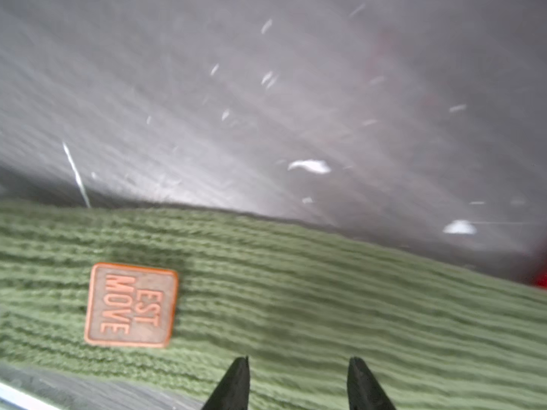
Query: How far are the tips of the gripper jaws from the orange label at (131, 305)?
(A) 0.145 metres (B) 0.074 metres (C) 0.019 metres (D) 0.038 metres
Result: B
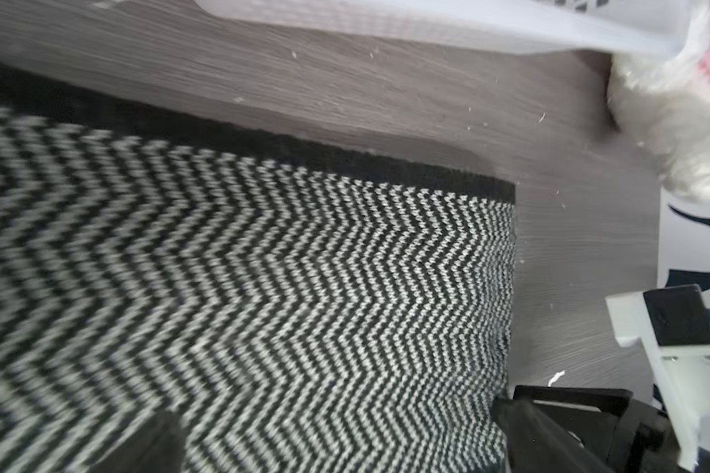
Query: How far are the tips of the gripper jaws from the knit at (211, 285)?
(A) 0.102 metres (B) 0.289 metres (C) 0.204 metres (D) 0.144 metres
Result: A
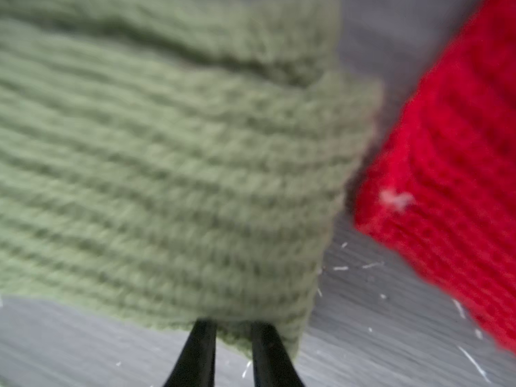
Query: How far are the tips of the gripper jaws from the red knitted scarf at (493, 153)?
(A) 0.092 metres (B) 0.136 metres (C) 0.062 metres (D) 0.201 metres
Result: A
